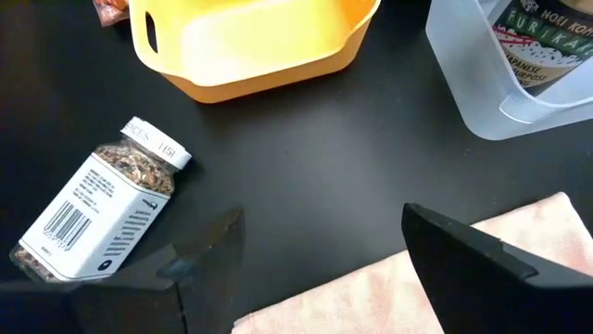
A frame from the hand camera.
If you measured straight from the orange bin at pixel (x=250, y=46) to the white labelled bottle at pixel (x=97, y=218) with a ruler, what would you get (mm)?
165 mm.
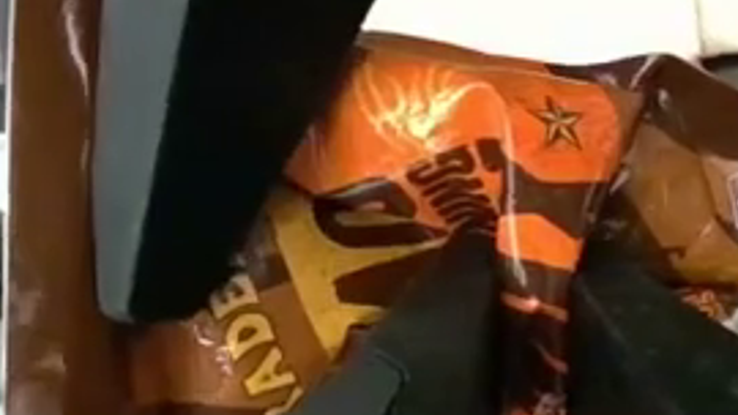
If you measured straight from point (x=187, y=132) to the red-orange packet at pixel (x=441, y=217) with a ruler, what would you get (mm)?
31 mm.
